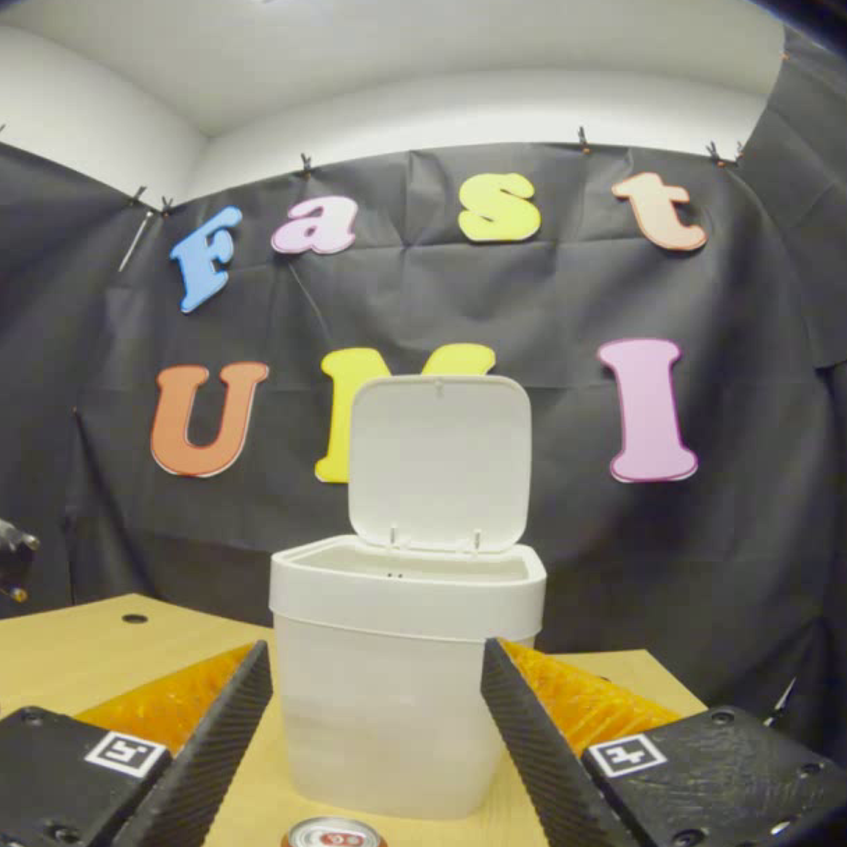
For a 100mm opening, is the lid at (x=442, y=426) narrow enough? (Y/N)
N.

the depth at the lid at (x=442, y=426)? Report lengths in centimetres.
Around 45.5cm.

